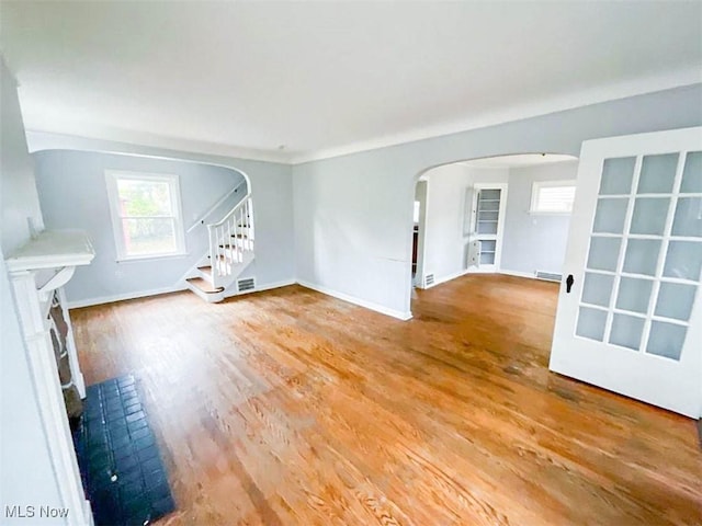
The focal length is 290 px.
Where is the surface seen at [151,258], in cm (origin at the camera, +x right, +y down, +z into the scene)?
(-339, -8, 488)

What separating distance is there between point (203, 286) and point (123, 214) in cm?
166

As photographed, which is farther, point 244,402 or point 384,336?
point 384,336

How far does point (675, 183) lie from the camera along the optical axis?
2.01m

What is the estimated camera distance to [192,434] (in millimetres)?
1958

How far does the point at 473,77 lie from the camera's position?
2062mm

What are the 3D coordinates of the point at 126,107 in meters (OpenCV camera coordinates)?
(-2.14, -1.48, 2.73)

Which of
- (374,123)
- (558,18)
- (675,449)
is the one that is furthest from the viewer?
(374,123)

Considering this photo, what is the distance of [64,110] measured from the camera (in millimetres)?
2846

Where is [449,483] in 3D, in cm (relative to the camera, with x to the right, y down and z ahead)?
(55, 124, 160)

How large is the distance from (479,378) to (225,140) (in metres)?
4.25

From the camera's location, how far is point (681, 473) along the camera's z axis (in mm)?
1682

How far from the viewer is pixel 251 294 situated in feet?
16.5

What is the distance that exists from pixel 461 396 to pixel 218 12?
2953 millimetres

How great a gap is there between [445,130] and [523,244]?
4468mm

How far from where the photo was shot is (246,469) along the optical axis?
5.56ft

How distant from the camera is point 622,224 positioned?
2254mm

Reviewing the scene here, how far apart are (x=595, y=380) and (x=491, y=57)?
2699 mm

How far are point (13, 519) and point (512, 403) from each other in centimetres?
276

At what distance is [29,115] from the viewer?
116 inches

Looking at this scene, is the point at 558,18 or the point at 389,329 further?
the point at 389,329

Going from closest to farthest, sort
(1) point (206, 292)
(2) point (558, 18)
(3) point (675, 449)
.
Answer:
1. (2) point (558, 18)
2. (3) point (675, 449)
3. (1) point (206, 292)

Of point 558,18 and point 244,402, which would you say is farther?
point 244,402
